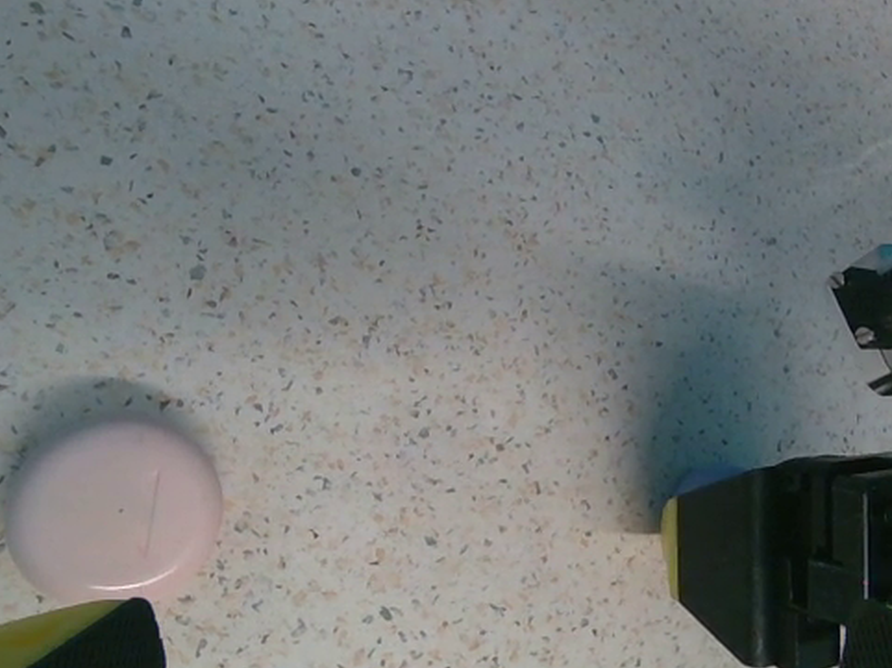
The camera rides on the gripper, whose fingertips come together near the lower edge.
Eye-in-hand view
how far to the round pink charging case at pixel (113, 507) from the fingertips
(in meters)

0.125

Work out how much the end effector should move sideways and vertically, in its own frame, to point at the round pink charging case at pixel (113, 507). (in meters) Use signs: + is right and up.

(-0.095, -0.035)

